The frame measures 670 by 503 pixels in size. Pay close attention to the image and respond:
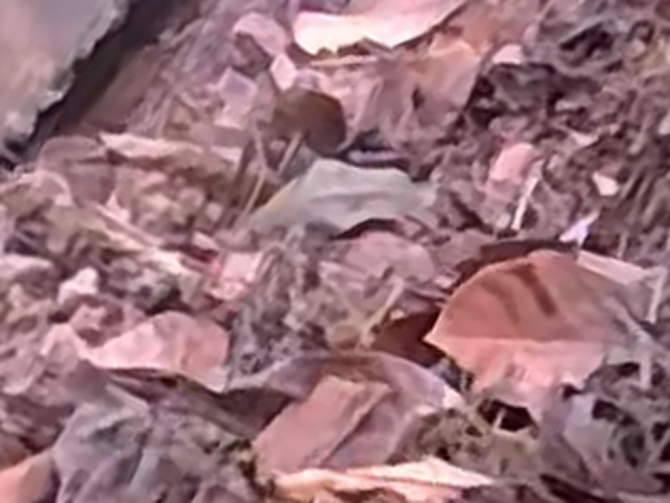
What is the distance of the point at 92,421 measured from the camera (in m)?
0.659

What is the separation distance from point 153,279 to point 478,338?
22.3 centimetres

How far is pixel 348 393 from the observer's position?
1.879 feet

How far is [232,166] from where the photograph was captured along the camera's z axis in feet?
3.143

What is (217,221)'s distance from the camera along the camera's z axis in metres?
0.912

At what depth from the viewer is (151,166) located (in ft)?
3.106

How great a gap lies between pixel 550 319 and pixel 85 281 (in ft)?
0.839

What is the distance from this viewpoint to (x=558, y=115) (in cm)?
92.0

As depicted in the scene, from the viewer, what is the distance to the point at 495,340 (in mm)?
625

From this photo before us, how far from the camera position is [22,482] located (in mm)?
666

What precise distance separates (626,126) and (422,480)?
0.360 m

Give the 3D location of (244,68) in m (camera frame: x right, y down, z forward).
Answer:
(-0.072, -0.147, 1.325)

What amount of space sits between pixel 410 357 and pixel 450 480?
7.0 centimetres

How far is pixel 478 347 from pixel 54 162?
38.3cm

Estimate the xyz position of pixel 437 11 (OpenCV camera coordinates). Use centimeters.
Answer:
(7.9, -18.2, 124.9)

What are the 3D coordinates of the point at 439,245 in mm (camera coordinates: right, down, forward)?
(57, -3, 890)

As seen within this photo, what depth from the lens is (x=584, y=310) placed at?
66.2 centimetres
